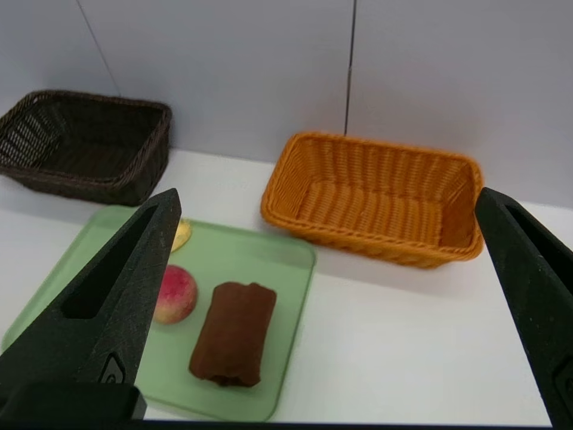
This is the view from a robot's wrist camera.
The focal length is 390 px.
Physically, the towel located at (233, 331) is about 12.1 cm in length.
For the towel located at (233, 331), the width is 7.5 cm.
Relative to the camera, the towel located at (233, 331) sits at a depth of 45.5 cm.
